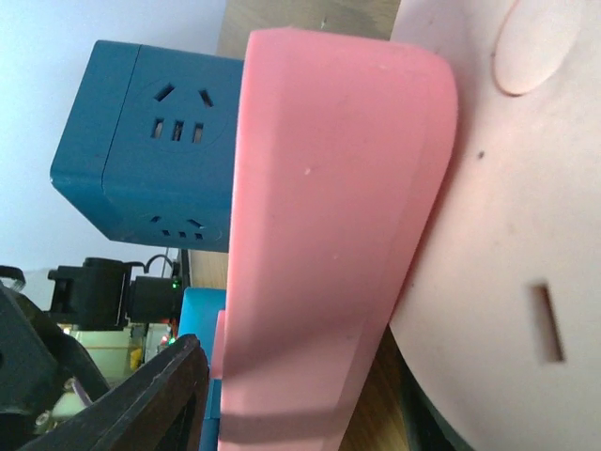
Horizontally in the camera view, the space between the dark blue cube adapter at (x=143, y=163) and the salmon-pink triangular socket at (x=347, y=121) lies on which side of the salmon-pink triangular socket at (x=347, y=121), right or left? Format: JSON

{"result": "left"}

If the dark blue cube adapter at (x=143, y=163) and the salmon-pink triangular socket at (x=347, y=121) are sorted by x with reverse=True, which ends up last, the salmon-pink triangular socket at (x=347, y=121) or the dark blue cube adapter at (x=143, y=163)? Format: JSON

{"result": "the dark blue cube adapter"}

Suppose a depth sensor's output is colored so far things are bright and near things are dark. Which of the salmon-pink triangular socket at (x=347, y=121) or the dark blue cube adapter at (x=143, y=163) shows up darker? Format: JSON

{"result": "the salmon-pink triangular socket"}

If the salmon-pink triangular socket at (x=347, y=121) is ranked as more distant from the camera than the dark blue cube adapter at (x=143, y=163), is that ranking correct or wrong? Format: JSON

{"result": "wrong"}

